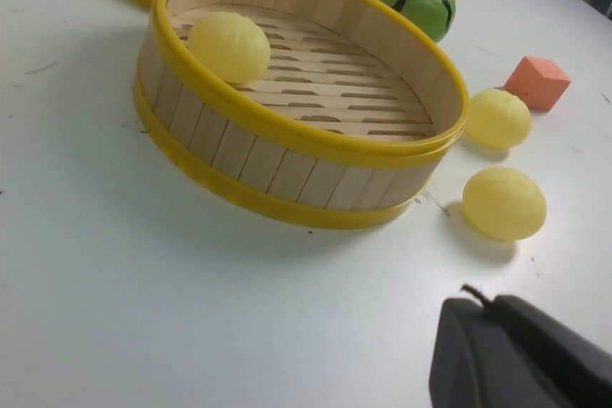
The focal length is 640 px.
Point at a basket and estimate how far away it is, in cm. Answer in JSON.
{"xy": [315, 143], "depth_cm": 34.6}
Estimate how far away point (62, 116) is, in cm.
39.3
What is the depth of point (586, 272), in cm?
45.1
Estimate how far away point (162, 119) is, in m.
0.395
